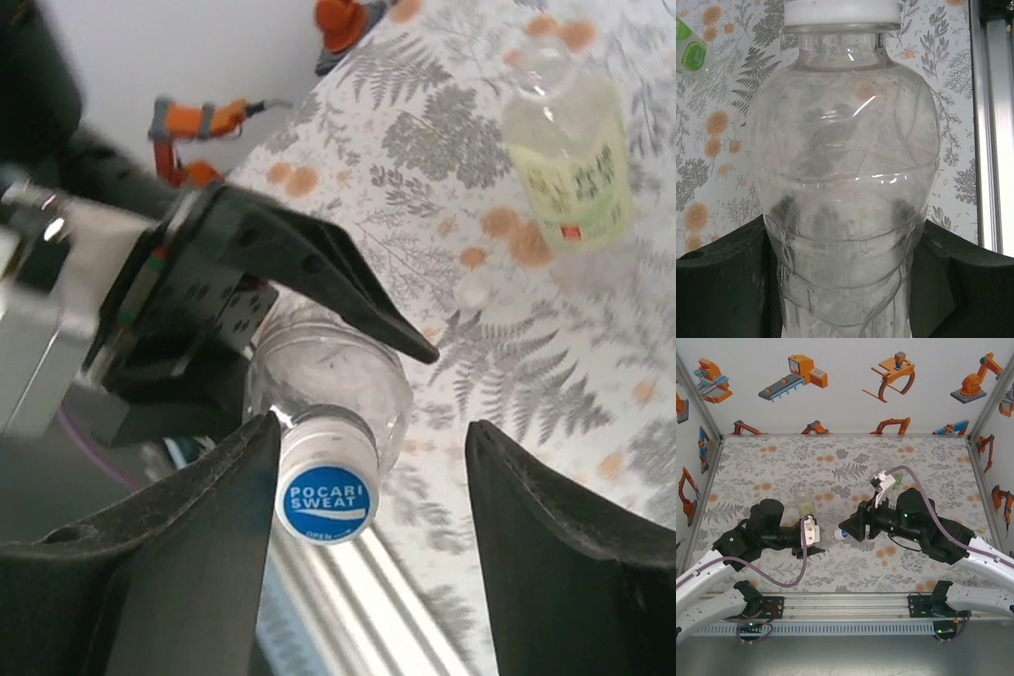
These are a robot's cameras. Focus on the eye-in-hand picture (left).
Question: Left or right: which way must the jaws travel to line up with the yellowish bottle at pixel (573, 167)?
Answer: right

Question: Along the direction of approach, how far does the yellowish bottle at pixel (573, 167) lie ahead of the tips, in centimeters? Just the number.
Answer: 20.0

